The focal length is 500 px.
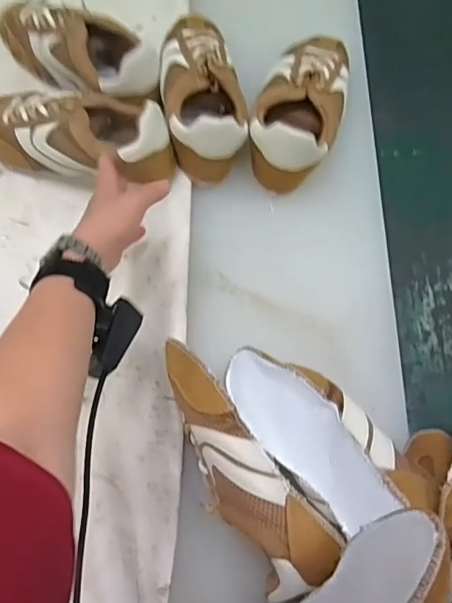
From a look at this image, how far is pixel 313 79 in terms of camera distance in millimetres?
585

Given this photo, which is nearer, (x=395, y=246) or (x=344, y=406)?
(x=344, y=406)

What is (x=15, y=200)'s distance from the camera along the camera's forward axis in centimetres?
57.6

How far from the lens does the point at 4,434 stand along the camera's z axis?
0.253 m

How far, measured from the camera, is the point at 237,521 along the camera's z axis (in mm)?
387

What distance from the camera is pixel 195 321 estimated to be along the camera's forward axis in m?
0.543

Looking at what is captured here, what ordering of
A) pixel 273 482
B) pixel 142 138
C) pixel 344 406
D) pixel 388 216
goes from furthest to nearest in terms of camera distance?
pixel 388 216 → pixel 142 138 → pixel 344 406 → pixel 273 482

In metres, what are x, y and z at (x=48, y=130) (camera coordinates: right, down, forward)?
(-0.191, -0.183, 0.542)

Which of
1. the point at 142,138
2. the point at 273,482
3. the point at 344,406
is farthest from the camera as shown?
the point at 142,138

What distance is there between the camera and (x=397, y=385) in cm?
52.2

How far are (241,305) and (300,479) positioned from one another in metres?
0.198

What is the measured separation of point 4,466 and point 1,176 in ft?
1.479

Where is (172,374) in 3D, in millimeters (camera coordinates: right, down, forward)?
(-48, 66, 441)

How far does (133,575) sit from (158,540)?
0.118 ft

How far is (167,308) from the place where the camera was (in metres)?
0.520

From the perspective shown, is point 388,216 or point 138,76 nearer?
point 138,76

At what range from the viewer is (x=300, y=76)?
59.0 centimetres

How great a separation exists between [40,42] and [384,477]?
1.968 ft

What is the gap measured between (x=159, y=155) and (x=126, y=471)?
1.106 feet

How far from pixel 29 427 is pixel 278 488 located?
0.202m

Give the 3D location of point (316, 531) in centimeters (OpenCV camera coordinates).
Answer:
(6.9, 17.6, 37.1)

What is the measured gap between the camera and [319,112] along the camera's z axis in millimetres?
582

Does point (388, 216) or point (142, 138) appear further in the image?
point (388, 216)
